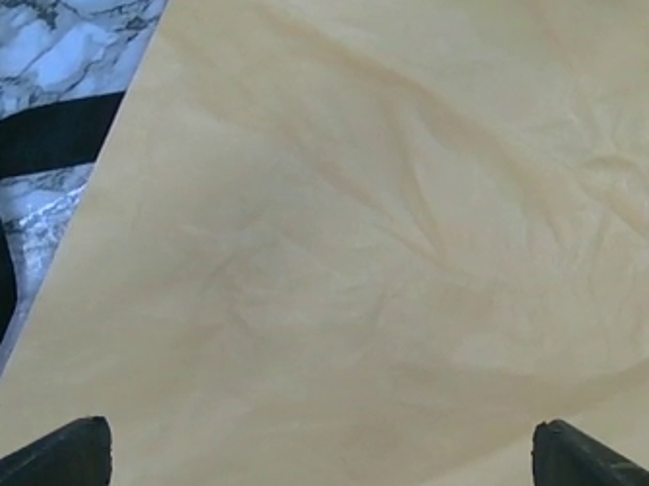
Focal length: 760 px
- farther one between the surface at (595, 268) and the surface at (20, 157): the surface at (595, 268)
- measured depth of the surface at (186, 471): 31.9 cm
- lens-to-surface at (198, 221) distance: 31.8 cm
- the surface at (194, 43) depth estimate: 31.7 cm
- the surface at (61, 165) depth from viewpoint: 30.7 cm
